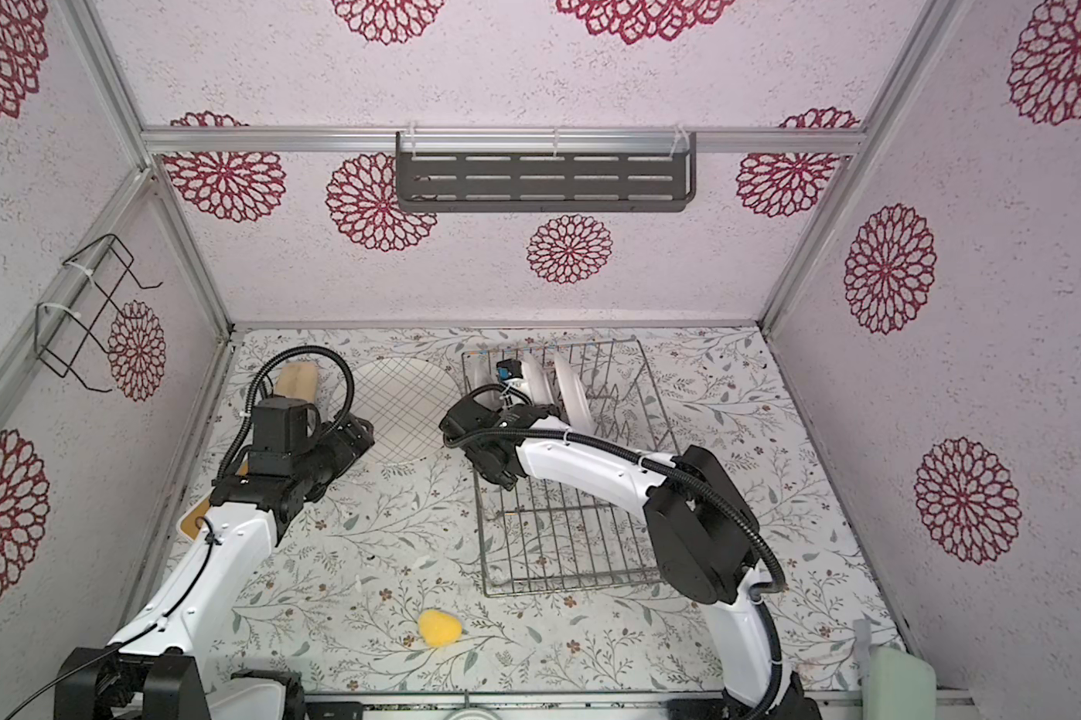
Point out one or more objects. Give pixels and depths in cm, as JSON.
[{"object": "tan oblong sponge block", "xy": [297, 380], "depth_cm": 108.9}, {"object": "yellow sponge piece", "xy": [438, 628], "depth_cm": 82.9}, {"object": "yellow wooden tray", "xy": [188, 523], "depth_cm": 89.2}]
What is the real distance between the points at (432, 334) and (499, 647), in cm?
63.4
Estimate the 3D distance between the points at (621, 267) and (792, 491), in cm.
52.5
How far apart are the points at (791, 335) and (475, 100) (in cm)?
81.9
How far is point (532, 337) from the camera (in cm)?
121.6
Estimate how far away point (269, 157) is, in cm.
98.1
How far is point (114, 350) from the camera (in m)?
0.909
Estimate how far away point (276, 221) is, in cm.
107.5
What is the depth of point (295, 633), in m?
0.840
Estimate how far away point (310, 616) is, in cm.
85.4
